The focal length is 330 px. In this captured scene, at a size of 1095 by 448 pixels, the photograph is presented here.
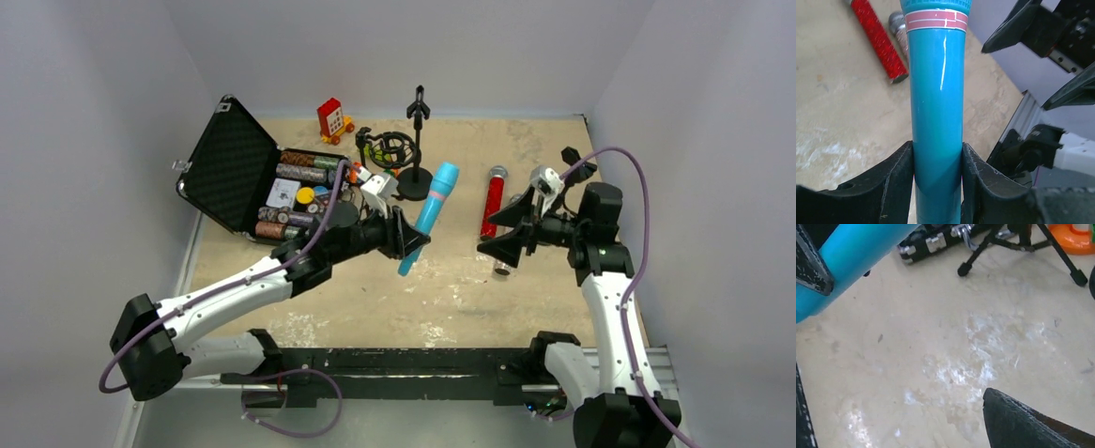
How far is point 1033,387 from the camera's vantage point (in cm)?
39.7

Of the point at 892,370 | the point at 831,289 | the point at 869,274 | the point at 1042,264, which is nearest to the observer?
the point at 831,289

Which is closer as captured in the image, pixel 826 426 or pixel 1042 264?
pixel 826 426

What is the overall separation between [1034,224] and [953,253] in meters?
0.126

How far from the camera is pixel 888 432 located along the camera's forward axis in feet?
1.330

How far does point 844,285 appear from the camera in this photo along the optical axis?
8.42 inches

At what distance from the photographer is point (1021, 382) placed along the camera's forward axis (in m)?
0.403

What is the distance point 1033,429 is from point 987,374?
319 mm

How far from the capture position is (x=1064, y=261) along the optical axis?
1.461ft

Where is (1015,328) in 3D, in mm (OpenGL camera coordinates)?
(86, 9, -445)

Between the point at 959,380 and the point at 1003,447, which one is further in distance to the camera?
the point at 959,380

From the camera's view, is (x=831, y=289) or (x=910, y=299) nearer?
(x=831, y=289)

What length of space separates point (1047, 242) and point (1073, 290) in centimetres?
7.0

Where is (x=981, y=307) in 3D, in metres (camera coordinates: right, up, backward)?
(0.047, 0.038, -0.475)

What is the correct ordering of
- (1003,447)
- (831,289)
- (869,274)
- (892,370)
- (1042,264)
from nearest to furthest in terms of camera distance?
1. (1003,447)
2. (831,289)
3. (892,370)
4. (1042,264)
5. (869,274)

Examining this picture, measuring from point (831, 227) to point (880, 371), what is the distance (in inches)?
10.16

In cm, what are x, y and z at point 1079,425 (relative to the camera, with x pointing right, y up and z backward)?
(13.6, -9.3, -36.4)

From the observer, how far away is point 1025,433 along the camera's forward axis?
10.6cm

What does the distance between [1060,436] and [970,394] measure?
31.7cm

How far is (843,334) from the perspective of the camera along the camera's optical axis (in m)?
0.512

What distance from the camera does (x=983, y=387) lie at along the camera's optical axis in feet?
1.346

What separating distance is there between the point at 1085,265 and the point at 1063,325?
9.8 centimetres

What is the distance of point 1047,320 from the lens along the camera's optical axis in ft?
1.448
